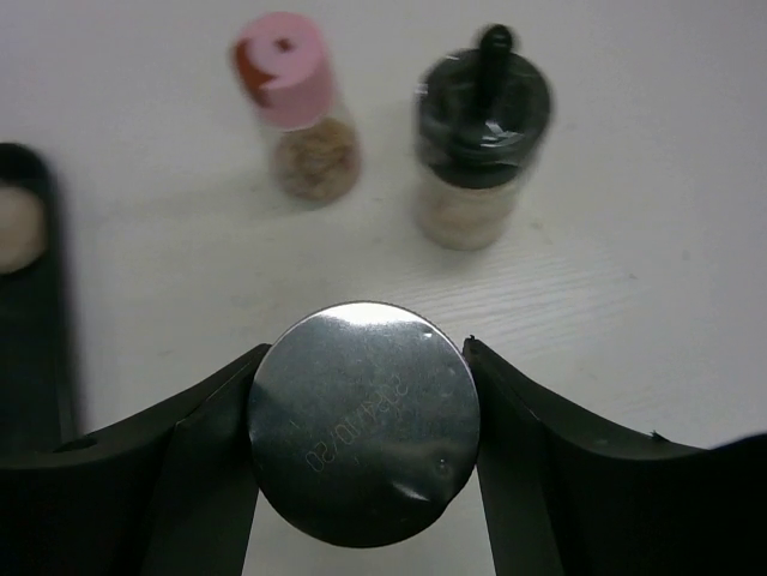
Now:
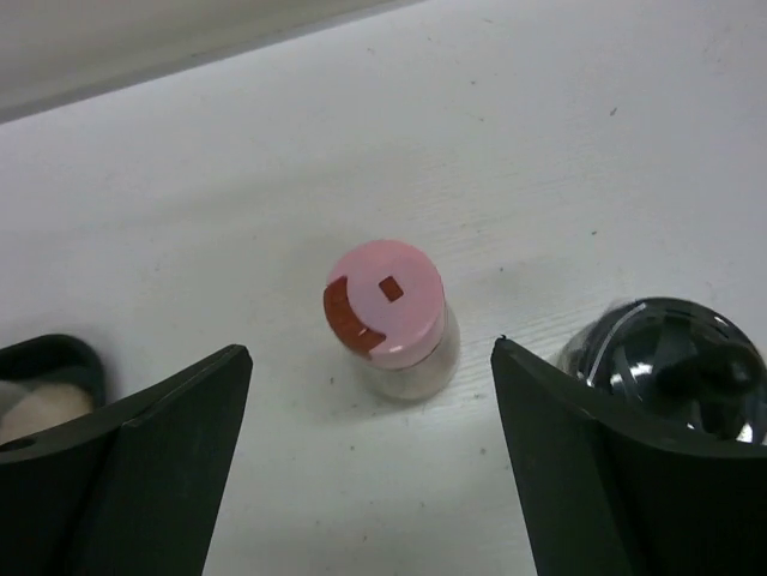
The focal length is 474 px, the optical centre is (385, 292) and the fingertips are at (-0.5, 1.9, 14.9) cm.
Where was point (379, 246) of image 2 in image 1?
[280, 17]
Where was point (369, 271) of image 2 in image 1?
[269, 34]
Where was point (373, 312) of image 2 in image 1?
[269, 60]
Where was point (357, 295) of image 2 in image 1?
[259, 50]
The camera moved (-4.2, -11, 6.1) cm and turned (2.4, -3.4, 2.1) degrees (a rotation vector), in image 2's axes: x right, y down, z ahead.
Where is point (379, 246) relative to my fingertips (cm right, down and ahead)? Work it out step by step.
In image 1: (280, 17)
Lens distortion: small
Corrected for the turn = (280, 17) rotated by (-2.4, 3.4, -2.1) degrees = (302, 49)
Parallax in y = 49 - 246 = -197 px
Pixels from centre = 49 - 292 = -243 px
Depth = (focal length × move down - pixels from centre × move ahead) / parallax = (474 × (-11) - (-243) × 6.1) / (-197) = (-5214 - (-1482.3)) / (-197) = -3731.7 / (-197) = 18.9 cm
Right of the camera = (x - centre x) × depth / focal length = (379 - 385) × 18.9 / 474 = -0.2 cm
Down from the camera = (y - centre y) × depth / focal length = (246 - 292) × 18.9 / 474 = -1.8 cm
From the fingertips = (right, down, depth) - fingertips = (-0.2, -1.8, 18.9) - (-0.5, 1.9, 14.9) = (0.3, -3.7, 4.0) cm
Between the fingers? no
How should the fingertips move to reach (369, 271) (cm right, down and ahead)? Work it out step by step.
In image 1: (269, 34)
Lens distortion: small
Corrected for the turn = (269, 34) rotated by (-2.4, 3.4, -2.1) degrees = (292, 66)
Parallax in y = 66 - 271 = -205 px
Pixels from centre = 66 - 292 = -226 px
Depth = (focal length × move down - pixels from centre × move ahead) / parallax = (474 × (-11) - (-226) × 6.1) / (-205) = (-5214 - (-1378.6)) / (-205) = -3835.4 / (-205) = 18.7 cm
Right of the camera = (x - centre x) × depth / focal length = (369 - 385) × 18.7 / 474 = -0.6 cm
Down from the camera = (y - centre y) × depth / focal length = (271 - 292) × 18.7 / 474 = -0.8 cm
From the fingertips = (right, down, depth) - fingertips = (-0.6, -0.8, 18.7) - (-0.5, 1.9, 14.9) = (-0.1, -2.7, 3.8) cm
Between the fingers? no
